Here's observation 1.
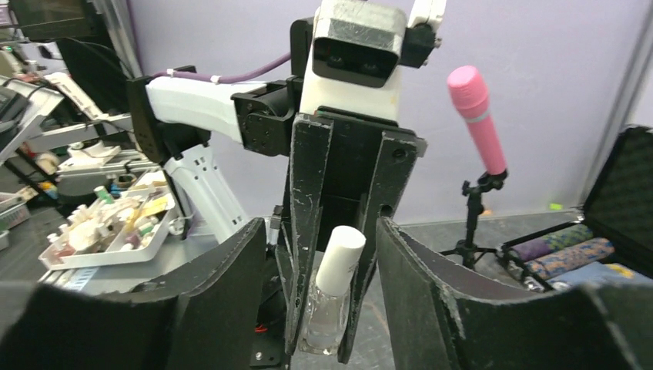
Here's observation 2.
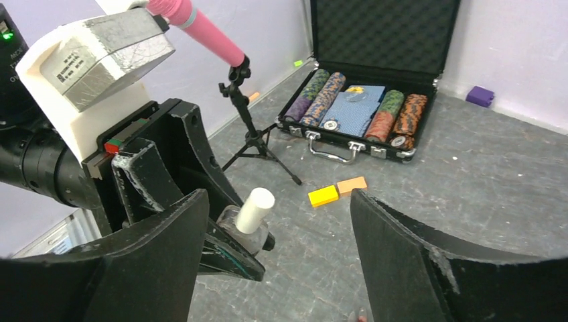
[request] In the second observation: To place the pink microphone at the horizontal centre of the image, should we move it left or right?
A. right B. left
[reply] A.
